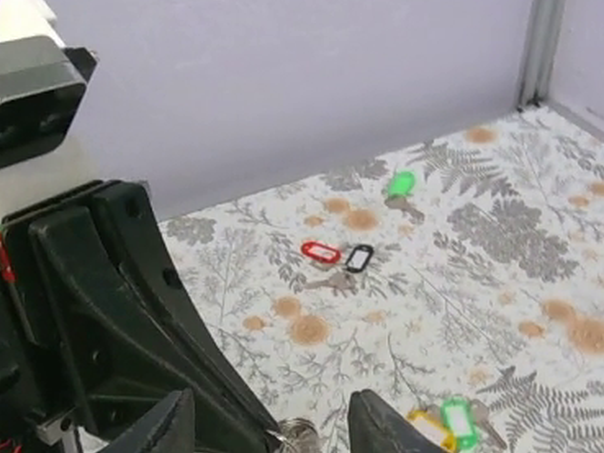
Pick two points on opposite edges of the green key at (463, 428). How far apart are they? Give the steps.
Physical size ≈ 4.7 cm
Edge pixels: (449, 399), (473, 447)
Size in the image = √((473 − 449)² + (447 − 399)²) = 54 px
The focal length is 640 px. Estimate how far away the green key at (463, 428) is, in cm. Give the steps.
Distance from the camera = focal length × physical size / size in the image = 640 × 4.7 / 54 = 55.7 cm
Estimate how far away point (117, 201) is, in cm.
25.1
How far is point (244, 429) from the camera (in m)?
0.25
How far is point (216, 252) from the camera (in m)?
0.72
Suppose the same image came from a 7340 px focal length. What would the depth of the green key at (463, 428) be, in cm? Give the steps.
Distance from the camera = focal length × physical size / size in the image = 7340 × 4.7 / 54 = 638.9 cm
